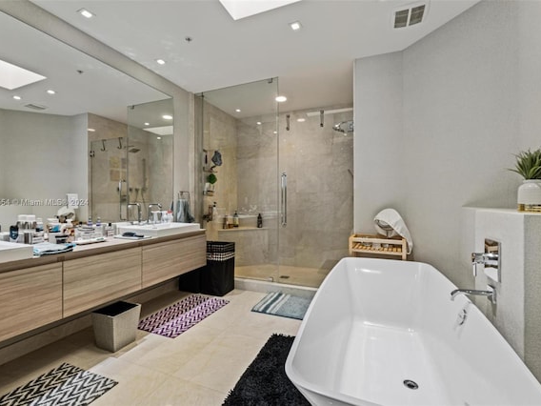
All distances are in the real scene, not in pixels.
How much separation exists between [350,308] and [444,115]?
192 cm

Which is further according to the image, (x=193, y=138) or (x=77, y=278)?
(x=193, y=138)

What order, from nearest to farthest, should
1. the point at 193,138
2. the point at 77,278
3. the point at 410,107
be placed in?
the point at 77,278, the point at 410,107, the point at 193,138

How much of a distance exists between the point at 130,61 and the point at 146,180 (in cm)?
129

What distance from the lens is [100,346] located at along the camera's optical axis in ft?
6.55

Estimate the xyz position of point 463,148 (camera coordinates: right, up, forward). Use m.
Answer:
(1.62, 0.46, 2.10)

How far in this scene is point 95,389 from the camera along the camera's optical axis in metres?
1.55

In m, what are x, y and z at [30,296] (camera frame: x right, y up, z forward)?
(-1.43, -0.56, 1.50)

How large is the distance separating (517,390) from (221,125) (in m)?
3.75

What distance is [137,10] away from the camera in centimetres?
199

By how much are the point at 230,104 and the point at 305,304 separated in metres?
2.85

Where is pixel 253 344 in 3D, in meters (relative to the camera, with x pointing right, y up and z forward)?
(-0.13, -1.15, 2.05)

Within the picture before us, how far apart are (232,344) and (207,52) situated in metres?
2.78

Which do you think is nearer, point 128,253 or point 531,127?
point 531,127

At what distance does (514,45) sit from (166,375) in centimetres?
327

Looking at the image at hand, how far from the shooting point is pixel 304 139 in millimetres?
4170

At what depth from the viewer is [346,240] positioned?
3925 millimetres

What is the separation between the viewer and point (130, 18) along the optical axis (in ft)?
6.85

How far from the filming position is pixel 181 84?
10.9 ft

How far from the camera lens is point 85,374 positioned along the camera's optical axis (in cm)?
169

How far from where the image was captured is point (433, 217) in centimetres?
238

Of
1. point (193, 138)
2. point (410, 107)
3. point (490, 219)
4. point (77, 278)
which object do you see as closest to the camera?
point (490, 219)
